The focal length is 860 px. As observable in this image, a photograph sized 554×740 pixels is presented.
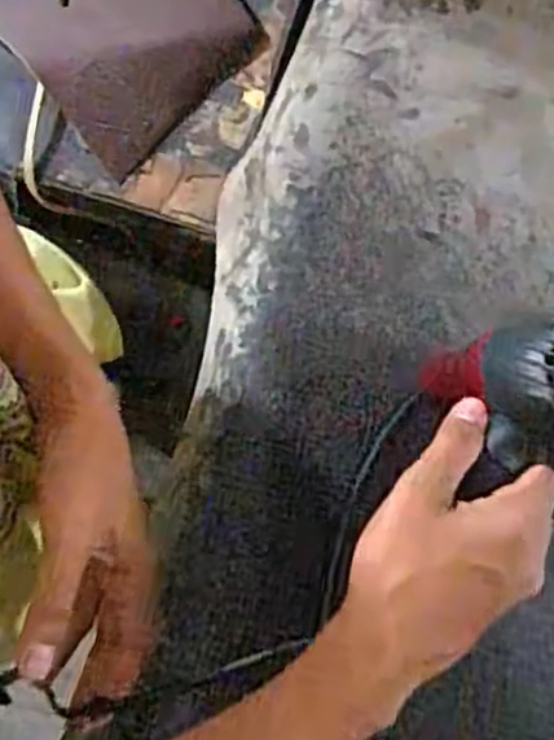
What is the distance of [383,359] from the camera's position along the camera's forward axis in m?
0.617

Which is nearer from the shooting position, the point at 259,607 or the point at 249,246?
the point at 259,607

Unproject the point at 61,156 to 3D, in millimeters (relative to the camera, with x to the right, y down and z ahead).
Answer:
(-175, -174, 675)

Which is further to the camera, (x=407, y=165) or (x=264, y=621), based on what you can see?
(x=407, y=165)

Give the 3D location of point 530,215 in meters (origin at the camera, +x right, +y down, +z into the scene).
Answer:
(0.186, -0.116, 0.633)

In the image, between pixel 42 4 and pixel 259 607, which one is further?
pixel 42 4

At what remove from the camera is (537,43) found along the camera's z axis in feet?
2.126

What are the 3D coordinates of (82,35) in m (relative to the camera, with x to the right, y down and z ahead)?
(-0.163, -0.278, 0.674)

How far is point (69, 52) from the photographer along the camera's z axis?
67.2 centimetres

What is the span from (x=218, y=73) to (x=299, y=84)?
0.281 feet

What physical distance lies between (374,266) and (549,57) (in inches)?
8.68

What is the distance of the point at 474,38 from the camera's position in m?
0.646

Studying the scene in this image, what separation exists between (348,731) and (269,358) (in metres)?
0.259

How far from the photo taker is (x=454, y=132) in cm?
63.8

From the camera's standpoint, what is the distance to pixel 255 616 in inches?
22.77

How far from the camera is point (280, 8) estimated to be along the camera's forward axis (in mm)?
686

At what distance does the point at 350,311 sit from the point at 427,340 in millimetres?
58

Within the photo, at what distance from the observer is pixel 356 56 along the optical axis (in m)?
0.637

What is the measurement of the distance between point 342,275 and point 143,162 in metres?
0.193

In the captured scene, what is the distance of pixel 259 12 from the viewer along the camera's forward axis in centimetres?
68.8

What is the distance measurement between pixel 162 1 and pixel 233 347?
0.306 m
